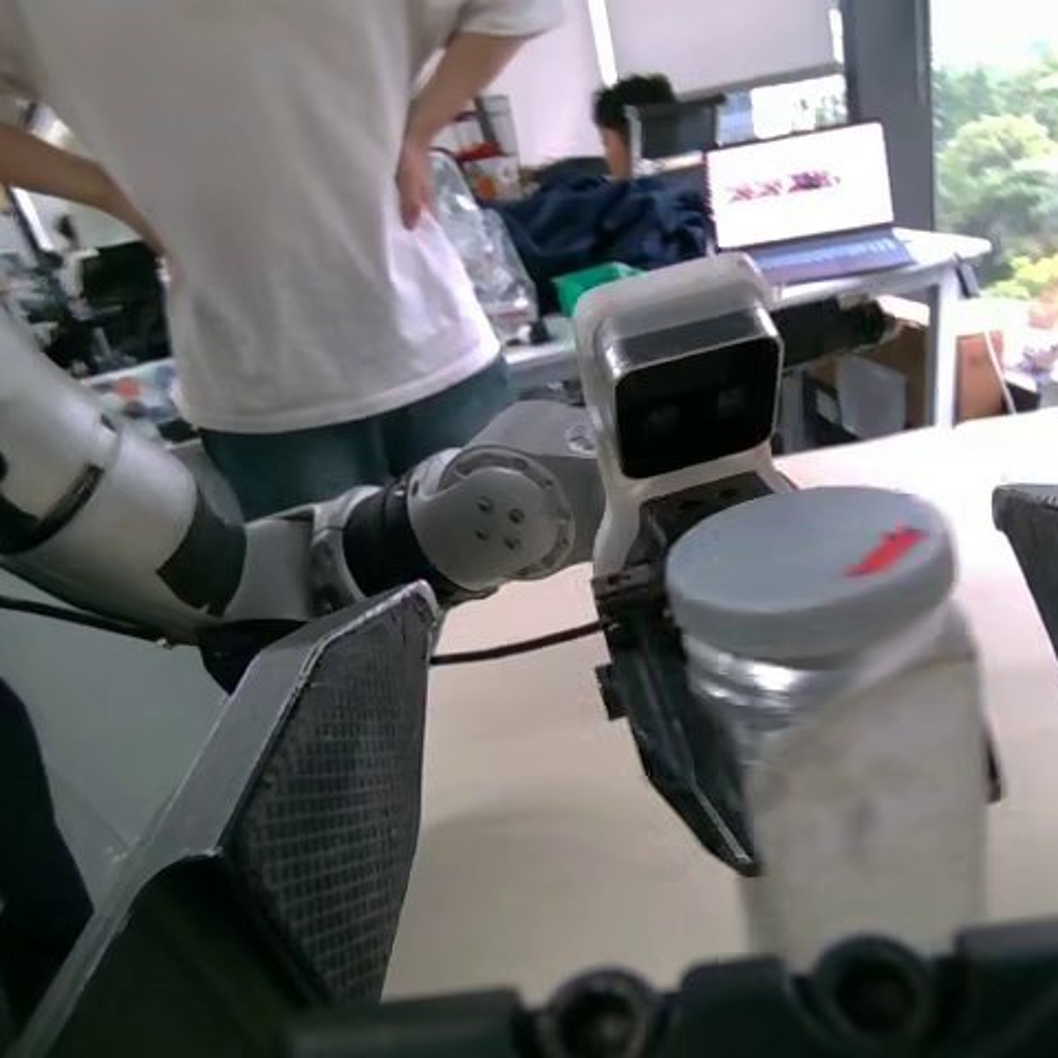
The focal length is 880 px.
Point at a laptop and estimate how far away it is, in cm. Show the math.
Pixel: (803, 203)
Opposite edges: (712, 224), (888, 194)
Size in pixels = √((888 − 712)² + (224 − 194)²) = 179 px
Real size ≈ 29.7 cm
Distance = focal length × real size / size in pixels = 880 × 29.7 / 179 = 146.0 cm
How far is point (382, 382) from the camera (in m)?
1.08
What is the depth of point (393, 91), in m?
0.99
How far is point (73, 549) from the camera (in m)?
0.30
